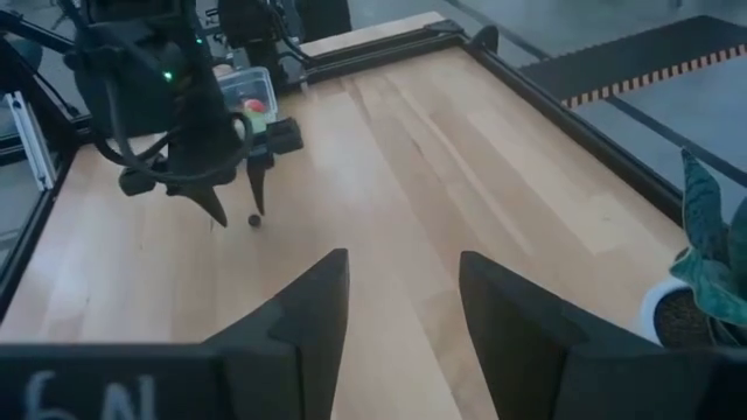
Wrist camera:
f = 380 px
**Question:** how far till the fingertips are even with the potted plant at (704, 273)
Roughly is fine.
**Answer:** 3 cm

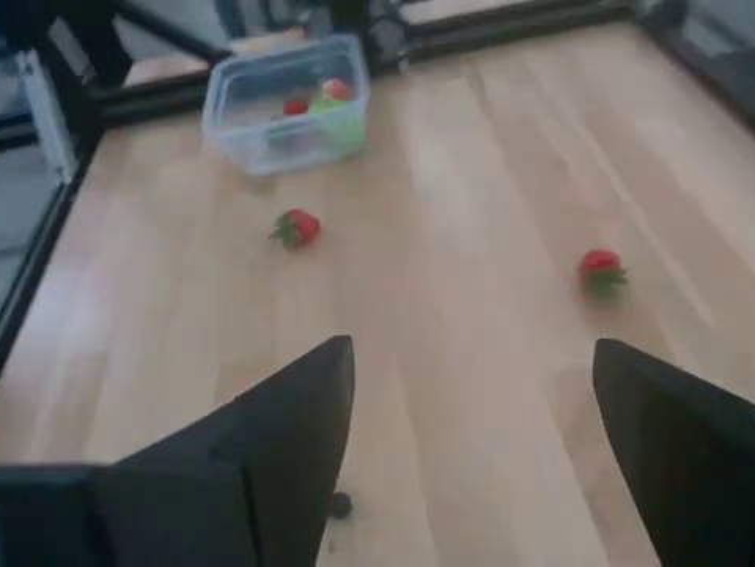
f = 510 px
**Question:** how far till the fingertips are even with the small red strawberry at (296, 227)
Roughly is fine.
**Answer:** 37 cm

